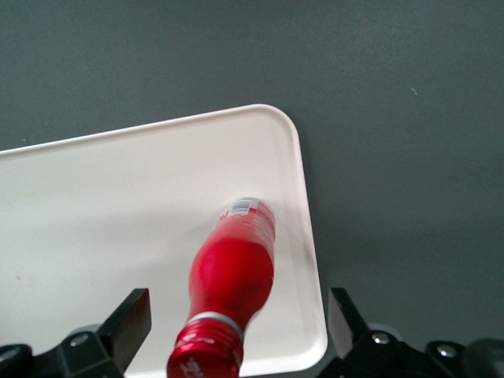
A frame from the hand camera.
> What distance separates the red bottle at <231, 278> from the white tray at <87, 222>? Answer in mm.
218 mm
